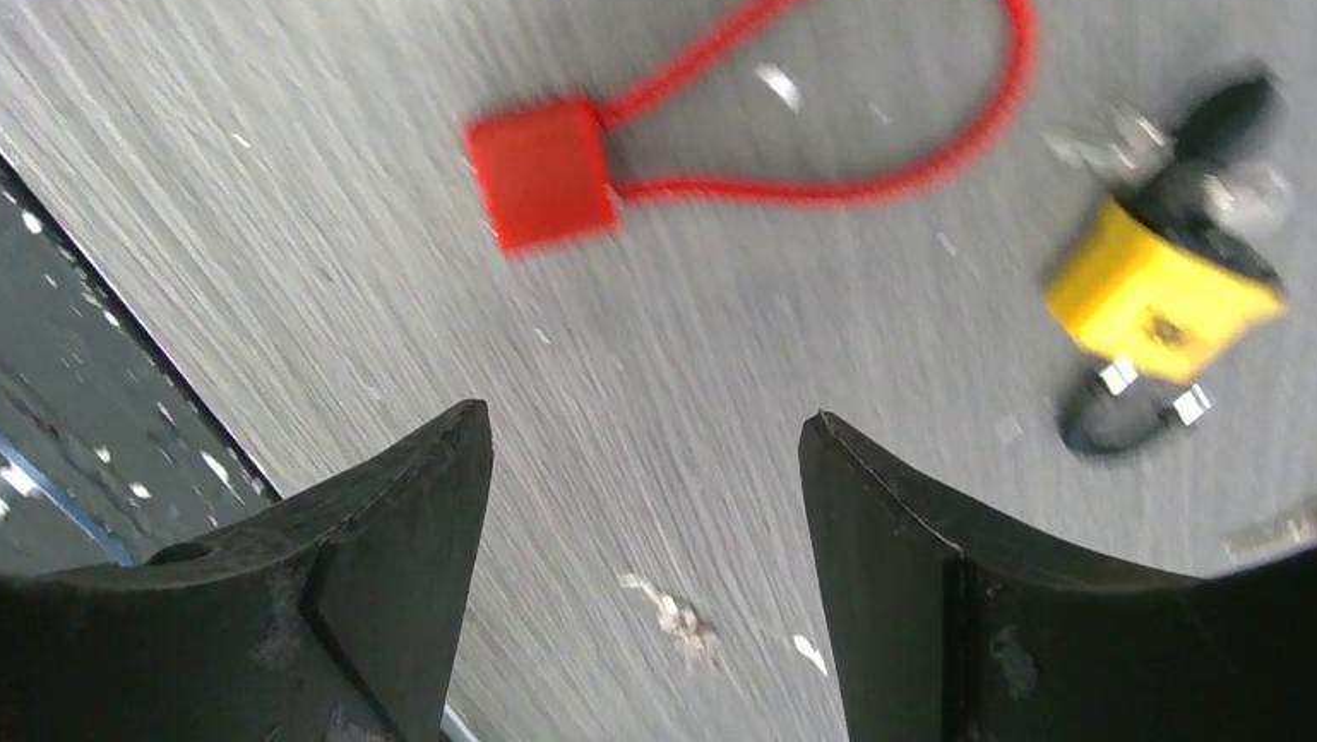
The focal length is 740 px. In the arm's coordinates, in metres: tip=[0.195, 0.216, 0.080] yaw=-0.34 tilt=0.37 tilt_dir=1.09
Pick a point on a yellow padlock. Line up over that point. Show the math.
Yellow padlock: pixel (1153, 305)
Spot straight below the gripper: (635, 269)
Gap right in the picture ≈ 0.135 m
Gap up in the picture ≈ 0.000 m
Picture right, in the arm's axes = (cos(yaw), sin(yaw)) = (cos(-0.34), sin(-0.34)) = (0.943, -0.333)
Picture up, in the arm's axes = (-sin(yaw), cos(yaw)) = (0.333, 0.943)
Move = gap right × picture right + gap up × picture up = 0.135 × (0.943, -0.333) + 0.000 × (0.333, 0.943) = (0.127, -0.045) m
Goal = tip + move = (0.195, 0.216) + (0.127, -0.045) = (0.322, 0.171) m
Distance to move = √(0.127² + (-0.045)²) = 0.135 m
Lined up before moving (within 0.02 m)? 0.135 ≥ 0.02, so no
